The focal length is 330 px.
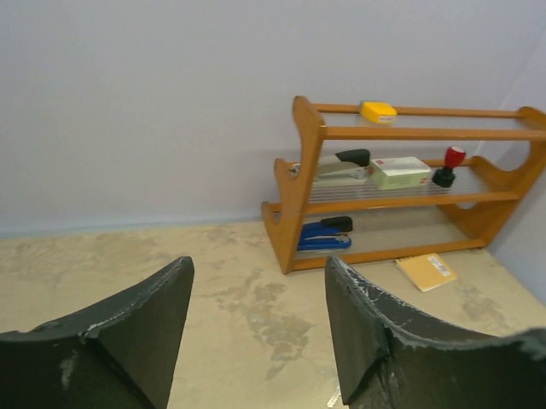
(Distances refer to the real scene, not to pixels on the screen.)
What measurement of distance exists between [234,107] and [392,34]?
31.6 cm

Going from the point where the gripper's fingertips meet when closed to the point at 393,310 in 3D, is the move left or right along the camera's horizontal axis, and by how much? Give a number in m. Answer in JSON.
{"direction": "right", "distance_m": 0.038}

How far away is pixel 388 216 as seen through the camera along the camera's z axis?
813 mm

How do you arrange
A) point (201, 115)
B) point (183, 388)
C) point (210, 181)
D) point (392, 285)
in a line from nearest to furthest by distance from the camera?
1. point (183, 388)
2. point (201, 115)
3. point (392, 285)
4. point (210, 181)

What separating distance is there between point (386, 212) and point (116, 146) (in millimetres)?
618

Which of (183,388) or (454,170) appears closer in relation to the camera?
(183,388)

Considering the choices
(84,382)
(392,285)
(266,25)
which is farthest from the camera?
(392,285)

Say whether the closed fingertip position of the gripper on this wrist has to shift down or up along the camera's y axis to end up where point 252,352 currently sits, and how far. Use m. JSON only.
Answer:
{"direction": "down", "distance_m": 0.192}

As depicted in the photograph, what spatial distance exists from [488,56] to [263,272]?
24.91 inches

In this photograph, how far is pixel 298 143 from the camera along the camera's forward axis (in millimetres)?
683

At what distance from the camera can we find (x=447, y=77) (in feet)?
2.230

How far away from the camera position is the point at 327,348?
20.31 inches

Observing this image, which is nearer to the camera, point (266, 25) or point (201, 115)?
point (266, 25)

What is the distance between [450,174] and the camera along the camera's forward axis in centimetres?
65.2

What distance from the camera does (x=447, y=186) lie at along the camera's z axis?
65.8cm

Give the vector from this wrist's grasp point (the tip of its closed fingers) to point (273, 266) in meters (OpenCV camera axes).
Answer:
(0.001, 0.088, 0.487)

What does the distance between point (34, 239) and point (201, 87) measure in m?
0.416

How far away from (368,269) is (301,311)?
17.7 cm

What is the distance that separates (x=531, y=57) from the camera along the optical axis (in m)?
0.695

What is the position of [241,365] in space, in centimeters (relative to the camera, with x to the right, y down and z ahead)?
(-5.1, 22.8, 47.5)

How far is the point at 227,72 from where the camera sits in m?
0.562

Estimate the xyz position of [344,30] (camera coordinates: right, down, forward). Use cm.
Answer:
(11.6, -30.6, 56.9)

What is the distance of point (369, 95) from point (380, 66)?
0.185 feet

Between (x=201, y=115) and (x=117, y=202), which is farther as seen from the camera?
(x=117, y=202)

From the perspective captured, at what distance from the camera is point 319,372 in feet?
1.586

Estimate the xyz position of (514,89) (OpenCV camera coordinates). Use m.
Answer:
(0.529, -0.262, 0.730)

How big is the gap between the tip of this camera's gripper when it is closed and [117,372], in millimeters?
79
